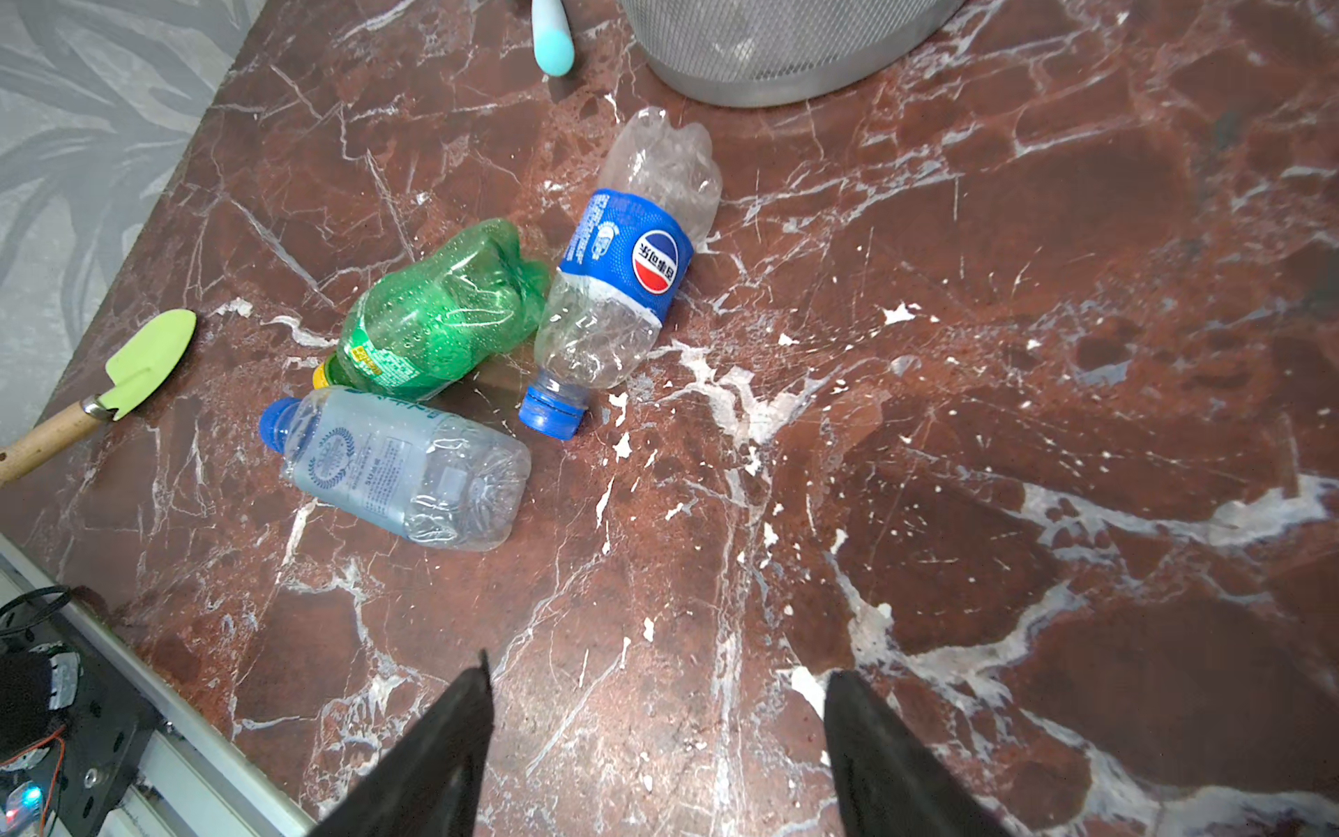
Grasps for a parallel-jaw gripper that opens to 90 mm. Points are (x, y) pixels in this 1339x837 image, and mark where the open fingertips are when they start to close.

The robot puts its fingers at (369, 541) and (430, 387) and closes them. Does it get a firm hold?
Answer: Yes

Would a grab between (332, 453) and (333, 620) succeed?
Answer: No

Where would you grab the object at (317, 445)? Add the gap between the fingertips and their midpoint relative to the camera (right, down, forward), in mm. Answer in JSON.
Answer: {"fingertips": [[379, 539], [434, 393]], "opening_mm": 76, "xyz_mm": [-130, 21, 250]}

